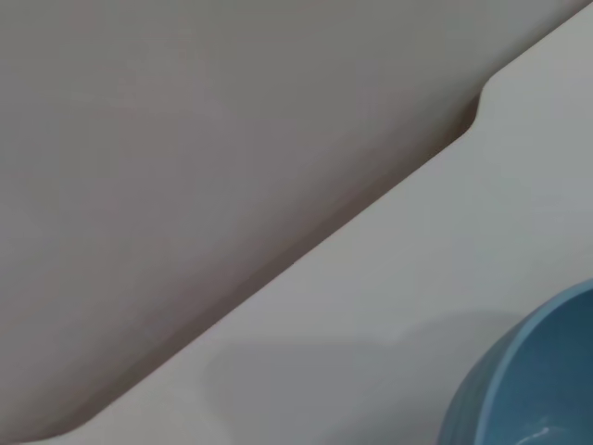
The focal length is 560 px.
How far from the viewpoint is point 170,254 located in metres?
0.312

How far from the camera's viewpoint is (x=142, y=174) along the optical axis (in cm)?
26.5

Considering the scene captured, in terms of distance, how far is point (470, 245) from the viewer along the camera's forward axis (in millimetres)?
343

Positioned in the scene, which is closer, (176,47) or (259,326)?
(176,47)

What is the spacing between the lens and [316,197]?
37.5 cm

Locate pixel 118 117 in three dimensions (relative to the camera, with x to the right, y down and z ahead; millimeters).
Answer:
(-72, -45, 237)

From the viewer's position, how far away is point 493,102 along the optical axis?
16.10 inches

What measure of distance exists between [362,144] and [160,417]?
0.684ft

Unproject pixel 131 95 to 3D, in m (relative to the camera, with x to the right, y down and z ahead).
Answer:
(-0.066, -0.054, 0.235)

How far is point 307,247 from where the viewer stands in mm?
402

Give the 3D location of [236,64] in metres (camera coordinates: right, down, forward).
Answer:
(-0.025, -0.075, 0.263)

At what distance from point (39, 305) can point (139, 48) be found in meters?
0.132

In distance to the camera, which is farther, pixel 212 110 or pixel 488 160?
pixel 488 160

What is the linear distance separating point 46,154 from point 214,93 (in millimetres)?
80

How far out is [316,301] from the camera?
33.3cm

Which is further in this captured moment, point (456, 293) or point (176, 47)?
point (456, 293)

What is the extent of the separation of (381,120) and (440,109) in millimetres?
67

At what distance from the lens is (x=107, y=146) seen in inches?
9.56

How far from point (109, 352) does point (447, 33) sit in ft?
0.939

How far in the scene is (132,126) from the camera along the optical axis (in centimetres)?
24.5

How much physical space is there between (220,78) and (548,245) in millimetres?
214
